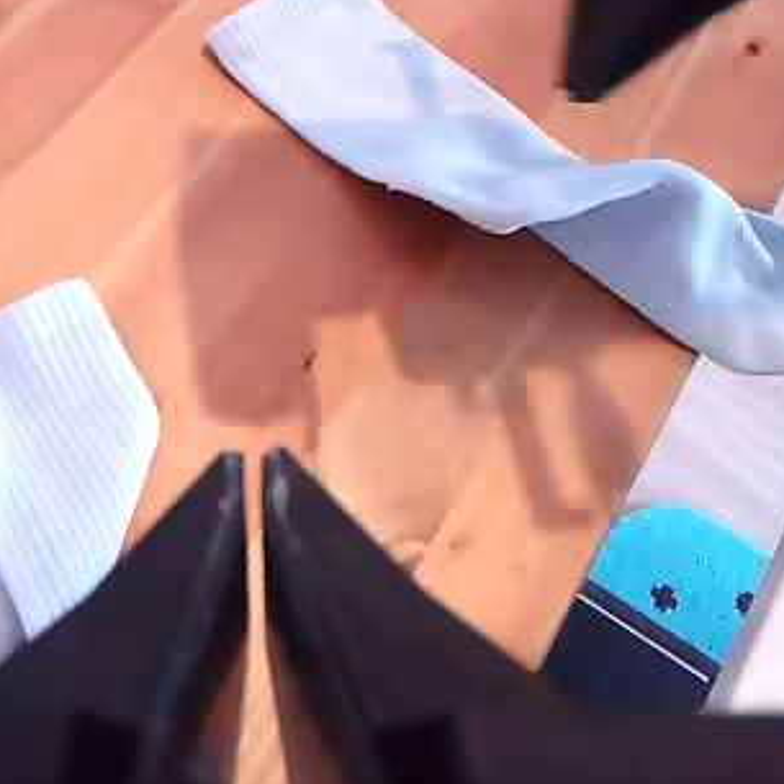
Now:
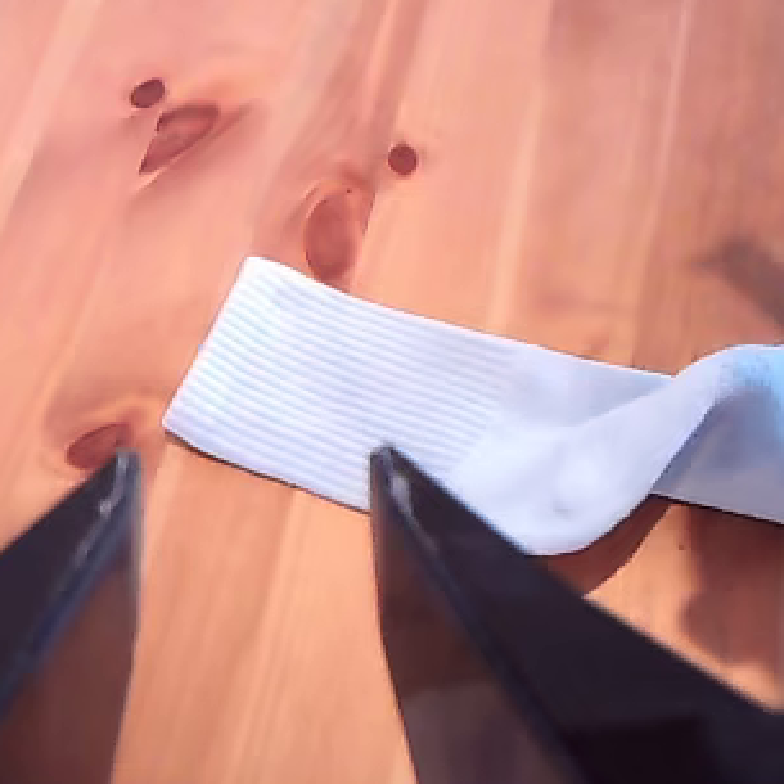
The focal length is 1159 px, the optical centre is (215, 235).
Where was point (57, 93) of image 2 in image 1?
out of view
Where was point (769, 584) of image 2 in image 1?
[422, 272]
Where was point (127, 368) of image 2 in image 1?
out of view
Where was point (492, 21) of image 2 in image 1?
out of view
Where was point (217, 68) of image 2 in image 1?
out of view
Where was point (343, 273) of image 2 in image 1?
out of view
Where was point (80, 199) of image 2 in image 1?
out of view
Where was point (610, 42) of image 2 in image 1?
out of view
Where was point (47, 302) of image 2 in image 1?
out of view
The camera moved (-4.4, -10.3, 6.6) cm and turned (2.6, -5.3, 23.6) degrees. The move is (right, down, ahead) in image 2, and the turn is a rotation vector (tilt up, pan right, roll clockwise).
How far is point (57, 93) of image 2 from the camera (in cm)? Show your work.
Match in image 1: out of view, so can't triangulate
Depth ≈ 47.5 cm
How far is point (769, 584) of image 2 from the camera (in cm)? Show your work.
Match in image 1: (422, 272)
Lens distortion: small
Corrected for the turn = (422, 272) rotated by (-2.6, 5.3, -23.6) degrees = (540, 215)
Parallax in y = 215 - 584 = -369 px
Pixels from centre = 215 - 235 = -20 px
Depth = (focal length * move down - pixels from centre * move ahead) / parallax = (1159 * (-10.3) - (-20) * 6.6) / (-369) = (-11937.7 - (-132)) / (-369) = -11805.7 / (-369) = 32.0 cm
